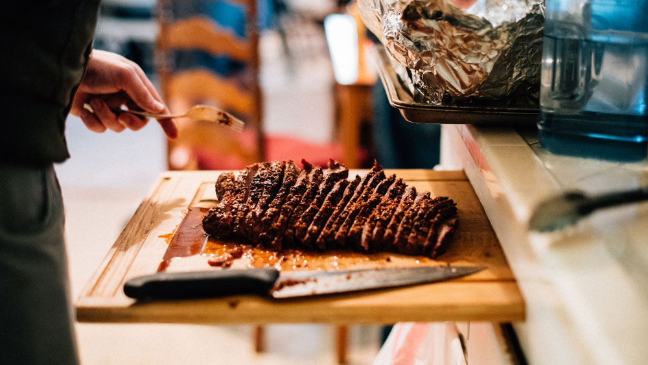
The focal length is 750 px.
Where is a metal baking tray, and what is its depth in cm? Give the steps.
Location: (446, 111)
Edge pixels: (382, 85), (532, 124)
Apparent span = sqrt((532 - 382)^2 + (124 - 85)^2) = 155 px
Physical span: about 16.3 cm
Distance = focal length * physical span / apparent span = 750 * 16.3 / 155 = 78.9 cm
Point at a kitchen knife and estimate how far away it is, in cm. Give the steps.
Location: (284, 282)
Edge pixels: (124, 287), (481, 269)
Apparent span = sqrt((481 - 124)^2 + (287 - 269)^2) = 357 px
Physical span: about 31.4 cm
Distance = focal length * physical span / apparent span = 750 * 31.4 / 357 = 66.0 cm
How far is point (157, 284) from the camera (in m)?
0.645
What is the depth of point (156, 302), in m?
0.656
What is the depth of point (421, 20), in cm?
74.4
